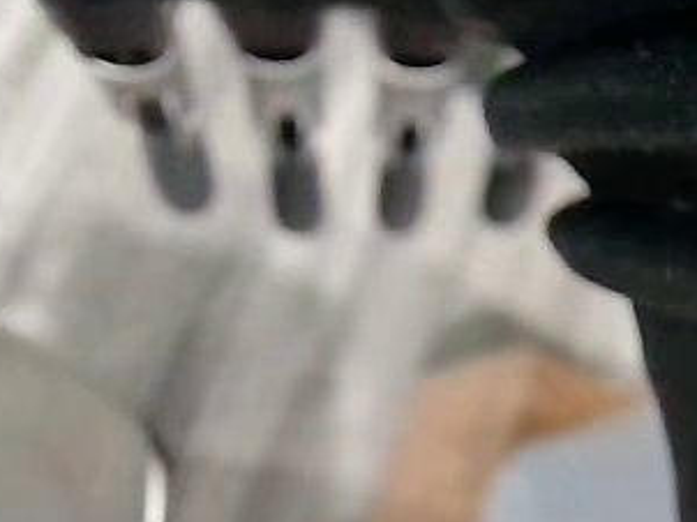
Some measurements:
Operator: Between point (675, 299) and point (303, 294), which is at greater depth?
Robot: point (303, 294)
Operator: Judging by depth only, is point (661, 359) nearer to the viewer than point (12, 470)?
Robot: yep
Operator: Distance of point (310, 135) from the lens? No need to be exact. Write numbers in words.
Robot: one hundred fifty-four millimetres
